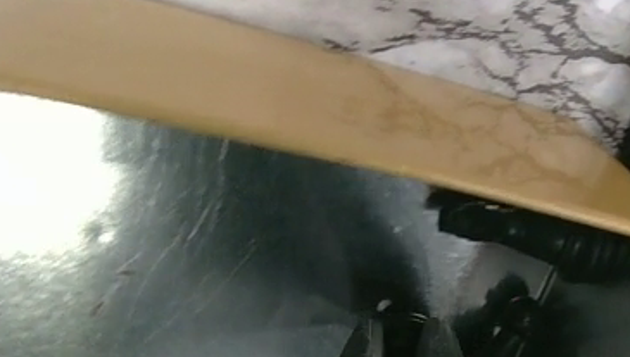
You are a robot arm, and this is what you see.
In terms of distance from the camera, does the point at x=44, y=202 exceed the gold tray at pixel x=221, y=80?
A: No B: Yes

B

How far is it from the point at x=6, y=25 over to the gold tray at pixel x=221, y=80?

26 mm

Let me check the distance from the point at x=556, y=338 to the point at x=280, y=37.
A: 79 mm B: 139 mm C: 432 mm D: 245 mm

A

please estimate depth for the point at x=195, y=25
A: 81 mm B: 123 mm

B

Tell me if the point at x=556, y=338 is nearer to the camera than 100 mm.
A: No B: Yes

A

Say how far the point at x=613, y=183 is from the point at x=195, y=25.
A: 70 mm B: 352 mm C: 205 mm D: 120 mm

A

